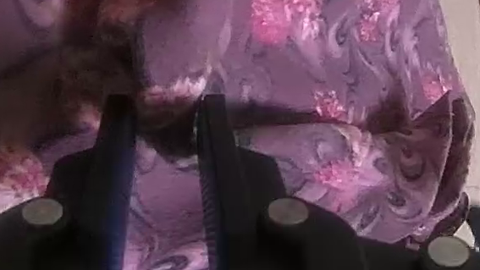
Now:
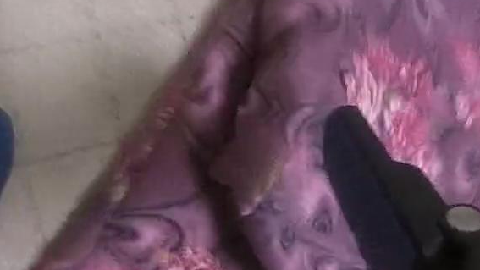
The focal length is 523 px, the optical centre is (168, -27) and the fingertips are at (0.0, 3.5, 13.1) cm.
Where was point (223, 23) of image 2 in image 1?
out of view
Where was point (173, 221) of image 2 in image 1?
out of view
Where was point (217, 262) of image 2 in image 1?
[39, 165]
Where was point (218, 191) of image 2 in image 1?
[50, 66]
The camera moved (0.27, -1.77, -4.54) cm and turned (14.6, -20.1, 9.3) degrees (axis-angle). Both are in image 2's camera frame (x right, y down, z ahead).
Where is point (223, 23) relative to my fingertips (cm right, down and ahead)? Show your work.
Match in image 1: out of view, so can't triangulate
Depth ≈ 18.6 cm
Right of the camera = (x - centre x) * depth / focal length = (223 - 168) * 18.6 / 523 = 2.0 cm
Down from the camera = (y - centre y) * depth / focal length = (23 - (-27)) * 18.6 / 523 = 1.8 cm
Offset = (right, down, depth) - fingertips = (2.0, 1.8, 18.6) - (0.0, 3.5, 13.1) = (2.0, -1.7, 5.5) cm
Between the fingers? no
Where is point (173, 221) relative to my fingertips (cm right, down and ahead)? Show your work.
Match in image 1: out of view, so can't triangulate
Depth ≈ 14.2 cm
Right of the camera ≈ 0.1 cm
Down from the camera ≈ 7.3 cm
Offset = (right, down, depth) - fingertips = (0.1, 7.3, 14.2) - (0.0, 3.5, 13.1) = (0.1, 3.8, 1.1) cm
Between the fingers? no
